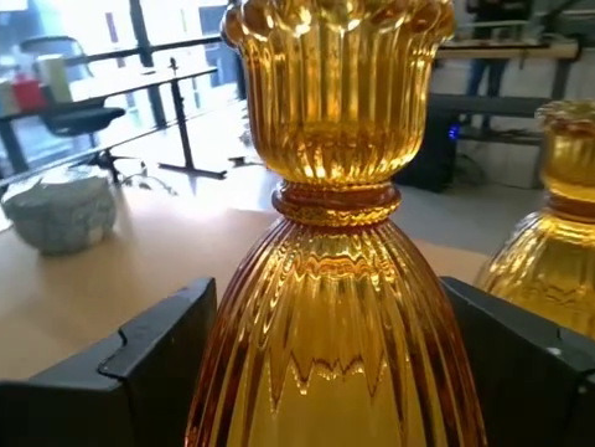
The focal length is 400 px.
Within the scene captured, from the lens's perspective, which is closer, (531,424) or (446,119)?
(531,424)

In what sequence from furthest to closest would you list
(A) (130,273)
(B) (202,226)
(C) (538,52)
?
(C) (538,52), (B) (202,226), (A) (130,273)

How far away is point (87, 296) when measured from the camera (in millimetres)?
212

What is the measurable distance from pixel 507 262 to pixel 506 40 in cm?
318.0

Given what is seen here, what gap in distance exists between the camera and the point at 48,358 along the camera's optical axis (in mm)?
174

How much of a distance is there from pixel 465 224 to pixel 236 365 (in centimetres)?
231.6

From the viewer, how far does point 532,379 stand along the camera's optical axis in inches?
2.68

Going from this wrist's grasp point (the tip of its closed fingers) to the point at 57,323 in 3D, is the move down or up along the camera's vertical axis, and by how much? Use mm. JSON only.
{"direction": "down", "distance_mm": 30}

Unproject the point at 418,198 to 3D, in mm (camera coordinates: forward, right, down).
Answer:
(2524, 756, -159)

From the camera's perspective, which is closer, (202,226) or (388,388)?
(388,388)

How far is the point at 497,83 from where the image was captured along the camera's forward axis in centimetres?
294.6

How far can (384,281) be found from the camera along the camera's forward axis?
7.3 centimetres

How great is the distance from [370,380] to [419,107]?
0.05 meters

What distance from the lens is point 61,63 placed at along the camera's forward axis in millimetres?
1966

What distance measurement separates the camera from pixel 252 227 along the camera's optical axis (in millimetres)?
263

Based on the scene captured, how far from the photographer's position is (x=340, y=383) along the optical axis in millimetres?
68

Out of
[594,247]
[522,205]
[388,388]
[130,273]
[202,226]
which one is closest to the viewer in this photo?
[388,388]

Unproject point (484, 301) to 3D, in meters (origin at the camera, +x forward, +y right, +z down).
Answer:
(0.089, 0.041, 0.017)

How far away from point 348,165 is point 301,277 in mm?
22

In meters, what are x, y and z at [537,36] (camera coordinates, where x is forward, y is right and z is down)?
(2.681, 1.606, -1.250)

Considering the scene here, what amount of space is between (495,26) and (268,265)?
3.28 meters

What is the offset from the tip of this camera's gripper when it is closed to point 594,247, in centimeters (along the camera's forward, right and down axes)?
(2.7, 9.1, -1.0)

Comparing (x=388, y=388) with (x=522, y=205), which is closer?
(x=388, y=388)

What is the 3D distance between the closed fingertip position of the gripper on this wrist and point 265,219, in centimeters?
16.8

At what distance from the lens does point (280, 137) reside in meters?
0.07

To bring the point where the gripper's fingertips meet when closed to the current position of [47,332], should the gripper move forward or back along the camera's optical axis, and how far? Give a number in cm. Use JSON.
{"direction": "forward", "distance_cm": 7.9}

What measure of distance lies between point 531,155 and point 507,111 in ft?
1.11
